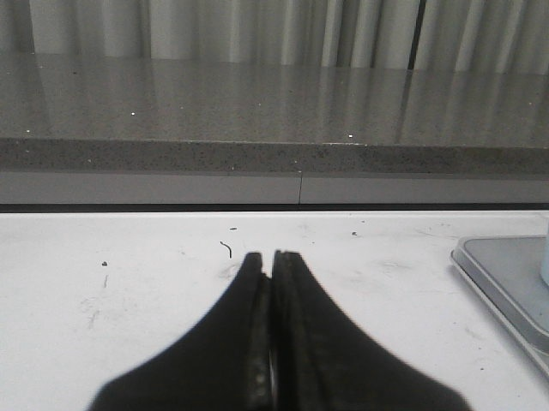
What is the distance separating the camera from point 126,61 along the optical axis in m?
1.009

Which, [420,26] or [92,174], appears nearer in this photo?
[92,174]

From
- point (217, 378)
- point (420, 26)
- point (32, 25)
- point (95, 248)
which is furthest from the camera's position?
point (420, 26)

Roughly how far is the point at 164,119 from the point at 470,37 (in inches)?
35.63

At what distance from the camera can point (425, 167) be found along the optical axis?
0.546 metres

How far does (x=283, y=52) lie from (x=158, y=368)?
3.599ft

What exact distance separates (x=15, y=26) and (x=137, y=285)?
0.947 metres

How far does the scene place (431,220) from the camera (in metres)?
0.553

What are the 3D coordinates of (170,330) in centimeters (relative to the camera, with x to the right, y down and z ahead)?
(-8.7, 12.0, 35.0)

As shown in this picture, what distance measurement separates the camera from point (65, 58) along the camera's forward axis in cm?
98.8

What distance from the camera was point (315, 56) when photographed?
1.132 metres

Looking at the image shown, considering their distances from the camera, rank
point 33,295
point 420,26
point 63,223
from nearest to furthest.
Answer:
1. point 33,295
2. point 63,223
3. point 420,26

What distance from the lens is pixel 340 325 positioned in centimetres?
8.1

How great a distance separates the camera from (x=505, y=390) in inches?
12.24

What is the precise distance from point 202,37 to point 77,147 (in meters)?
0.714

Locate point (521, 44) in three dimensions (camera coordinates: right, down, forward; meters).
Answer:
(0.686, -0.397, 1.179)

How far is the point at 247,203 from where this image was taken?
1.802 ft

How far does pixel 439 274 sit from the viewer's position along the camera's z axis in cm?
44.3

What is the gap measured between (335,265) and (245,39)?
31.35 inches

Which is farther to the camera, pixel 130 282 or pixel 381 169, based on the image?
pixel 381 169

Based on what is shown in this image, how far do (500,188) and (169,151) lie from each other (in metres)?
0.443

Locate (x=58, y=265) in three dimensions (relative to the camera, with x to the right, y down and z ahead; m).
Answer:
(-0.216, 0.079, 0.424)

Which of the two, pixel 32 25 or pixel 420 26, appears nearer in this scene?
pixel 32 25
